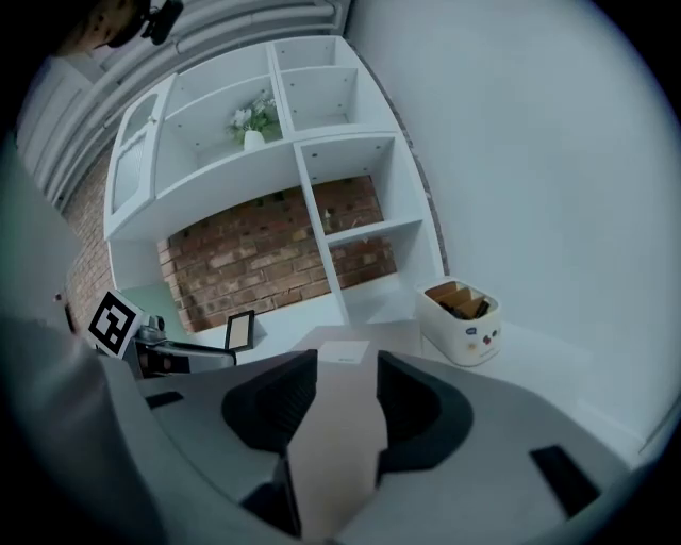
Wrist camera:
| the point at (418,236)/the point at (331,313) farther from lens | The point at (331,313) |
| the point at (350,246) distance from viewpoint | 65.5 centimetres |
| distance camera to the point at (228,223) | 56.1 centimetres |
